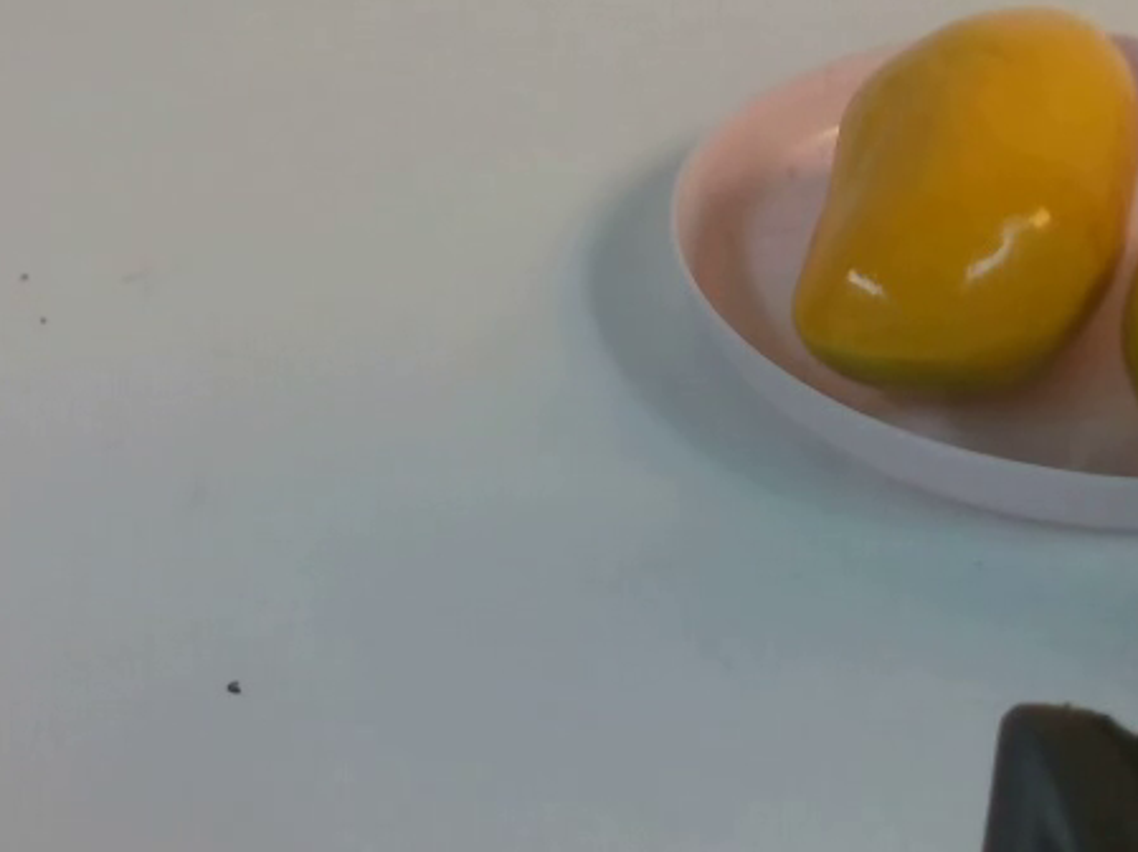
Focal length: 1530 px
Q: Determine whether the yellow mango at (969, 237) is narrower than 140 mm.
A: yes
Q: Give the 3D distance separating the pale pink plate at (1070, 450) and the yellow mango at (969, 237).
A: 55 mm
